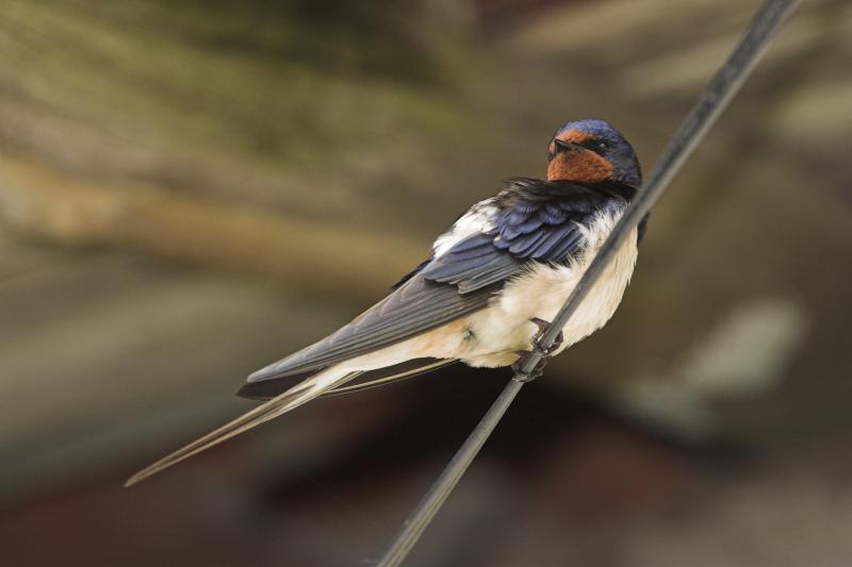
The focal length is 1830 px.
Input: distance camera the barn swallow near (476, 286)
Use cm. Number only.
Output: 50.4
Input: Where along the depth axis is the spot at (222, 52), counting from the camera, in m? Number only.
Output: 0.651
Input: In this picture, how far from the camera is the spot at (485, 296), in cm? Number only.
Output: 50.6
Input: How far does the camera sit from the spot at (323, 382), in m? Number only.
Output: 0.473
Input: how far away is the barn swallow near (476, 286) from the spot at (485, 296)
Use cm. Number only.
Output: 0.4
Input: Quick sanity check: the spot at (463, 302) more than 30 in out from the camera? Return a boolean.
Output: false
